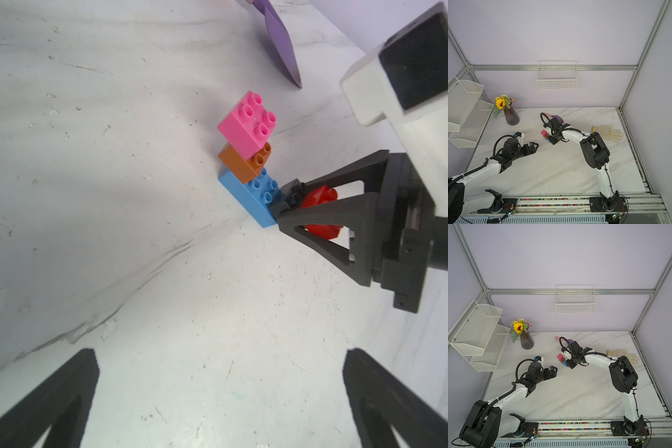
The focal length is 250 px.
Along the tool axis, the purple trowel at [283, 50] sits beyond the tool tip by two hundred eighty millimetres.
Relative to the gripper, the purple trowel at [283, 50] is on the right.
